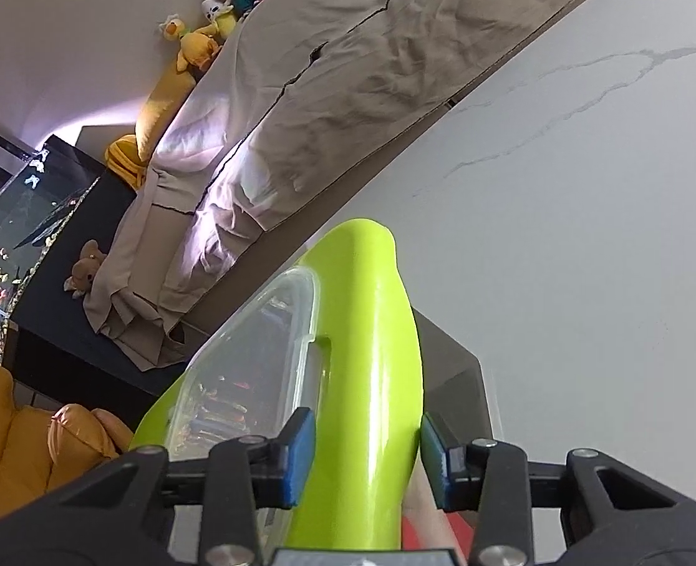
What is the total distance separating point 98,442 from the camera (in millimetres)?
870

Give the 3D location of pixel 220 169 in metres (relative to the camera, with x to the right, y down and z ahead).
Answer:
(-0.478, -0.429, 1.661)

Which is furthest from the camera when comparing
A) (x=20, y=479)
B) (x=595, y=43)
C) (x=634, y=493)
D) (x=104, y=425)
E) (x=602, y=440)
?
(x=20, y=479)

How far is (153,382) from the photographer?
1.580m

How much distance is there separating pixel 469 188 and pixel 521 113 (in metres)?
0.108

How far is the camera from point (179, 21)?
1.558 m

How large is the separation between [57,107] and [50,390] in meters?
1.326

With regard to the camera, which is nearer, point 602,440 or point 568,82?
point 602,440

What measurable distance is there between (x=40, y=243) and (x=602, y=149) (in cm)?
199.5

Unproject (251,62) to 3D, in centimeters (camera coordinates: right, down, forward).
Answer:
(-34.9, -79.0, 150.0)

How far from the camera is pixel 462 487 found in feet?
0.289

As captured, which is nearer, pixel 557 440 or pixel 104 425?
pixel 557 440

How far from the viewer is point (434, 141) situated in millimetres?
584

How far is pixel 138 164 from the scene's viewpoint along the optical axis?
1877mm

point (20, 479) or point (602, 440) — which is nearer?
point (602, 440)

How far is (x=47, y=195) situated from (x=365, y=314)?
222.0 cm

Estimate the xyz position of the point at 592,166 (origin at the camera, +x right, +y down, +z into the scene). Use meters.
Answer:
(0.201, -0.100, 0.339)

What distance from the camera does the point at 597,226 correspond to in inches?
12.11

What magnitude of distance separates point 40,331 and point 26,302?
12.2cm

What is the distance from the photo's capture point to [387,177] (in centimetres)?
63.6

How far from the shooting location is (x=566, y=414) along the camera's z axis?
0.252 meters

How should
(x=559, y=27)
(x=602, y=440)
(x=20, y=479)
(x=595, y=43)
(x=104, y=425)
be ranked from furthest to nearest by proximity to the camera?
(x=20, y=479) → (x=104, y=425) → (x=559, y=27) → (x=595, y=43) → (x=602, y=440)

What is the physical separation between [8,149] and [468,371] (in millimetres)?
2595
